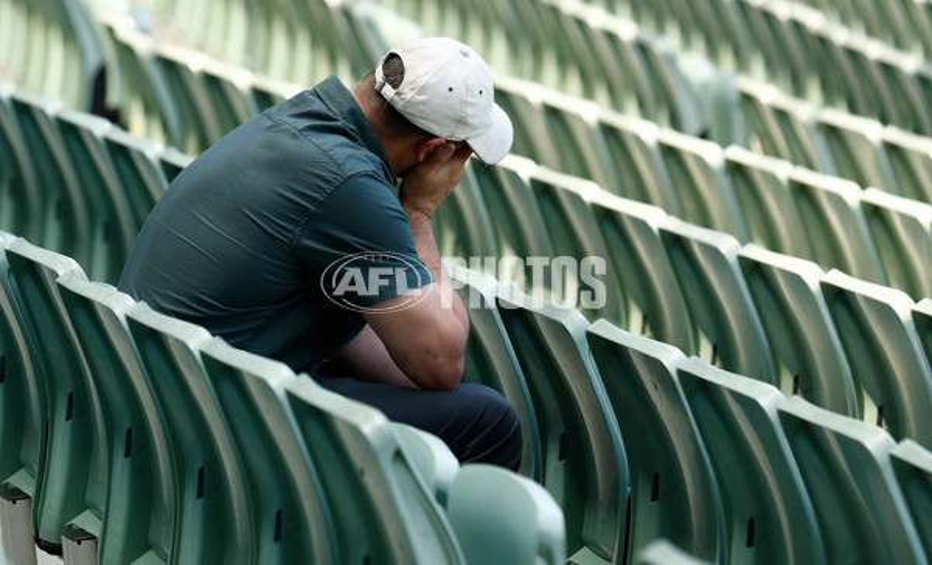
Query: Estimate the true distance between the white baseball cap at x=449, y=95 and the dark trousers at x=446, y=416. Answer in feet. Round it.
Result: 2 feet
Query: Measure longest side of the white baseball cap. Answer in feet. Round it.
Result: 1 foot
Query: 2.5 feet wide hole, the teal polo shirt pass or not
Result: Yes
